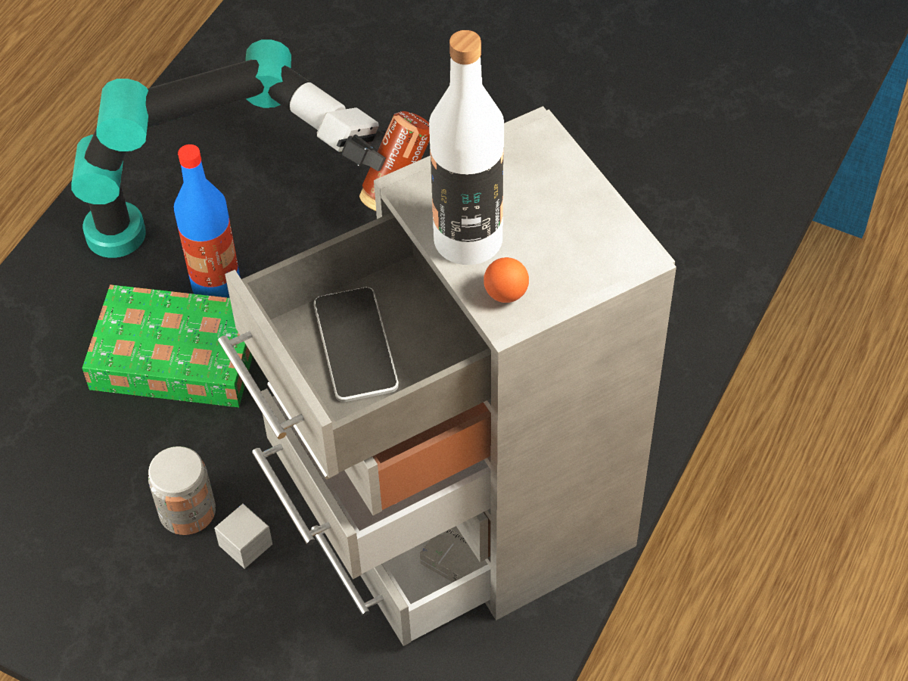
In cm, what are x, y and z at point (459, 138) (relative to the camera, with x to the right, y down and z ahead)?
(0.6, -20.2, 173.8)

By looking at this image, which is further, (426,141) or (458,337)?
(426,141)

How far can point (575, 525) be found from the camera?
88.26 inches

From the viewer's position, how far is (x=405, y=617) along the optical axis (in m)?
2.233

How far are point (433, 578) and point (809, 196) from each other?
35.68 inches

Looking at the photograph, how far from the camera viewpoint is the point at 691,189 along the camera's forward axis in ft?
9.086

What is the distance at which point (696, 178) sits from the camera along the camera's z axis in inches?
109.58

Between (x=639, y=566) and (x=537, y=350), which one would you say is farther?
(x=639, y=566)

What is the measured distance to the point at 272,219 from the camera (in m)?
2.747

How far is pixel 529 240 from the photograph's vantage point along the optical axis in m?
1.913

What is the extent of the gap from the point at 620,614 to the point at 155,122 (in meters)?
1.203

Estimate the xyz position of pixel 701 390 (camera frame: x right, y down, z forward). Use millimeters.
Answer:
(363, 74, 2544)

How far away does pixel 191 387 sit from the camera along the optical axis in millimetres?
2514

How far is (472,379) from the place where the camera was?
1.887 m

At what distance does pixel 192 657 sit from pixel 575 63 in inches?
48.23

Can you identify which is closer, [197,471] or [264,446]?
[197,471]

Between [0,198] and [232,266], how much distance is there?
1211 mm

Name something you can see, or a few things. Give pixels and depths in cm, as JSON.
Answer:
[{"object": "bottle", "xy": [203, 228], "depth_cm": 250.7}, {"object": "phone", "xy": [356, 344], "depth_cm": 197.1}]
